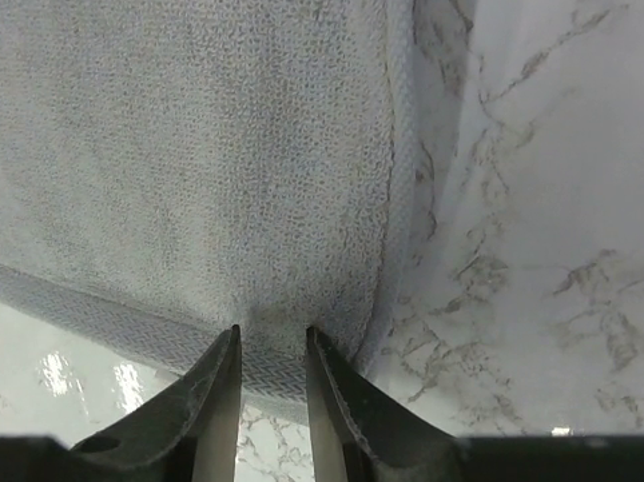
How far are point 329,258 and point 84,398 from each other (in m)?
0.156

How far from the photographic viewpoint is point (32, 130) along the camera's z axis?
159mm

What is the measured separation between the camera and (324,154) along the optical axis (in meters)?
0.125

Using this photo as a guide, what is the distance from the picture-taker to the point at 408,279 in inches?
5.21

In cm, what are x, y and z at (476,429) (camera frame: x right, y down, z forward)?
(4.1, 5.1, 14.1)

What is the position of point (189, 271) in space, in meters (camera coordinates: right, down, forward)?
(-0.040, 0.009, 0.155)

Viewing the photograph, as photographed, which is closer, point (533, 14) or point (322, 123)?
point (533, 14)

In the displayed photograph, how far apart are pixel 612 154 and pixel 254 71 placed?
77 millimetres

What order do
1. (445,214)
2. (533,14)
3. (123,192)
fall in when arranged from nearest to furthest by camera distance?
1. (533,14)
2. (445,214)
3. (123,192)

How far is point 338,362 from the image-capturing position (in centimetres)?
11.7

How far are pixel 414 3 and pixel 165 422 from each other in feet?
0.301

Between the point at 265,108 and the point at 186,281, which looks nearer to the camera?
the point at 265,108

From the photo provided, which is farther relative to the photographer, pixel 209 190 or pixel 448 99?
pixel 209 190

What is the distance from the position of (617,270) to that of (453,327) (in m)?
0.038

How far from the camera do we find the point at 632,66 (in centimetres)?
9.8

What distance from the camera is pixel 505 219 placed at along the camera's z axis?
0.117 metres

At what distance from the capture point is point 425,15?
0.108 metres

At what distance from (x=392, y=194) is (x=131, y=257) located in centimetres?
8.8

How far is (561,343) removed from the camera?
0.401 ft

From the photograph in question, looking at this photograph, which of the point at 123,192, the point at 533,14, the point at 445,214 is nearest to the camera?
the point at 533,14

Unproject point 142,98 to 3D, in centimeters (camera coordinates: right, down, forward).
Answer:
(-4.8, -3.8, 13.7)

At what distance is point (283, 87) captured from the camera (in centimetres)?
12.2

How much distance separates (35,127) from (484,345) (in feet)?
0.477
